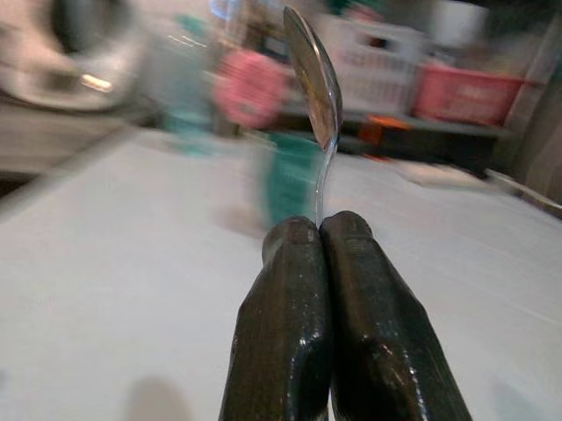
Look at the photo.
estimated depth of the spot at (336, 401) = 6.3 cm
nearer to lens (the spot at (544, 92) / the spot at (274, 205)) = the spot at (274, 205)
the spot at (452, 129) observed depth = 91.6 cm
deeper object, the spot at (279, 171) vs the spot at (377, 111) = the spot at (377, 111)
